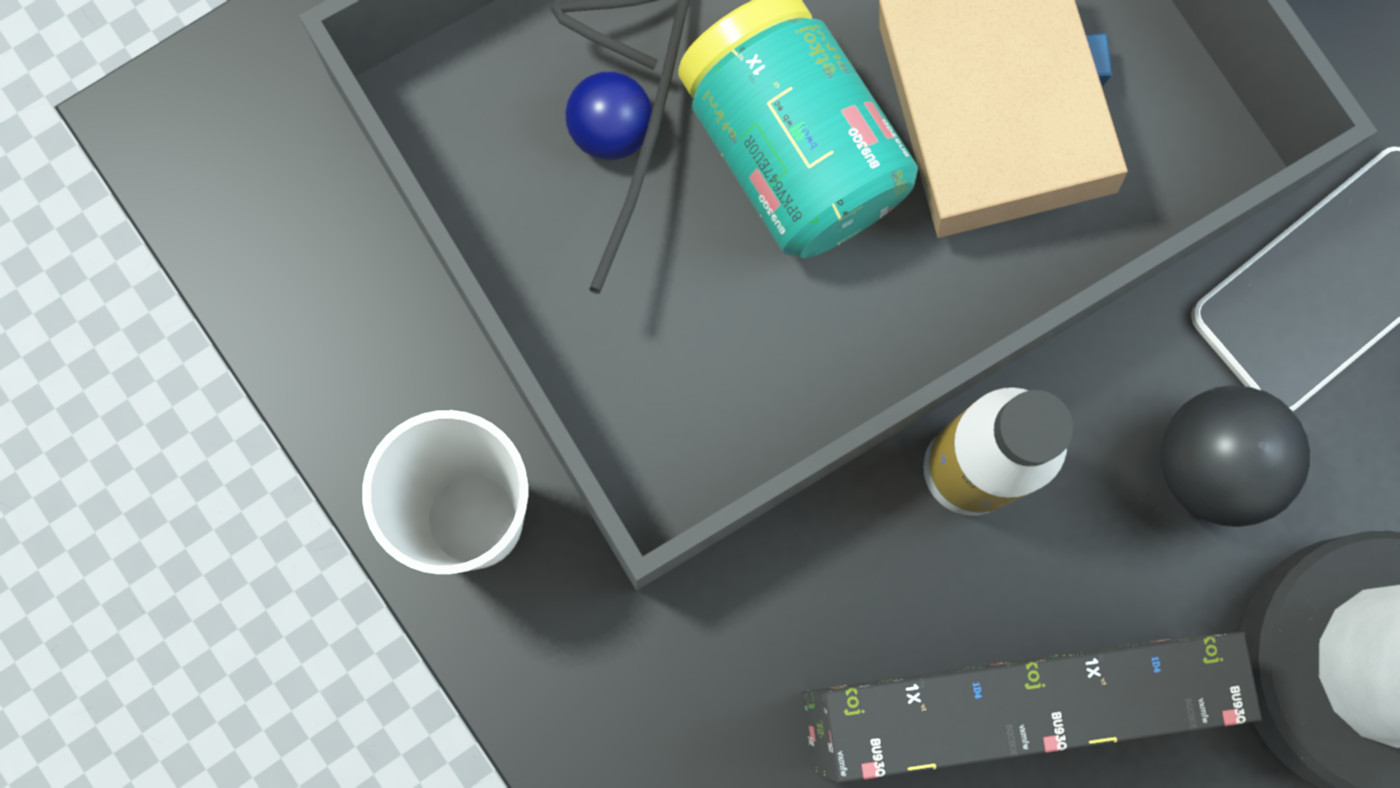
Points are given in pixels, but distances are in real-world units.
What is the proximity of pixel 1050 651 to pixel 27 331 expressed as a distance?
1.091m

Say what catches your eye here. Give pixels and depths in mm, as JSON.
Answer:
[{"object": "box", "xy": [1030, 706], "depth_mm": 659}, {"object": "jar", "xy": [796, 125], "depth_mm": 718}]

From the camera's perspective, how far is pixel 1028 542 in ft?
2.512

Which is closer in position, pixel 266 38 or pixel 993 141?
pixel 993 141

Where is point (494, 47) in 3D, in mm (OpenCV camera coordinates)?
(-104, -175, 797)

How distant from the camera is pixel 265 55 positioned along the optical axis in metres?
0.795

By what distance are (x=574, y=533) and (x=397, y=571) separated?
86 mm

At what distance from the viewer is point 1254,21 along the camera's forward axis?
76.0 cm

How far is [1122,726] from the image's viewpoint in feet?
2.162

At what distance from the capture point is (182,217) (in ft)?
2.552

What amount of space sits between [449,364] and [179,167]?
168 millimetres

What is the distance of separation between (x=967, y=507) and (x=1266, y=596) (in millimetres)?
147

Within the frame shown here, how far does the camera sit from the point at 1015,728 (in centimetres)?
65.7

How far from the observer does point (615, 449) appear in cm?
76.3

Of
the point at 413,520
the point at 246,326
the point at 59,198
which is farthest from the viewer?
the point at 59,198

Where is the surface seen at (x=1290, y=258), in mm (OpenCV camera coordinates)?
(295, -68, 789)

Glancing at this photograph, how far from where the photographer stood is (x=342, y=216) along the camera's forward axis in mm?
781

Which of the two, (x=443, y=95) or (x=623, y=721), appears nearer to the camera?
(x=623, y=721)
